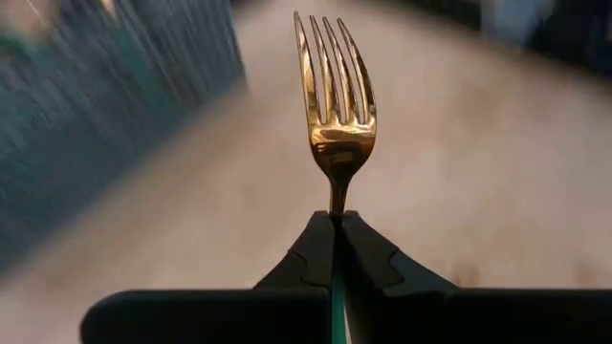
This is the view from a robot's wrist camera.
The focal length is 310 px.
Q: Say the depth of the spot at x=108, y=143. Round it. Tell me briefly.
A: Approximately 26 centimeters.
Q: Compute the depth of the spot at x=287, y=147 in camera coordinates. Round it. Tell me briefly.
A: The depth is 31 centimeters.
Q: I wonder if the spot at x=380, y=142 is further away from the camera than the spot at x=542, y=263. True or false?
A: True.
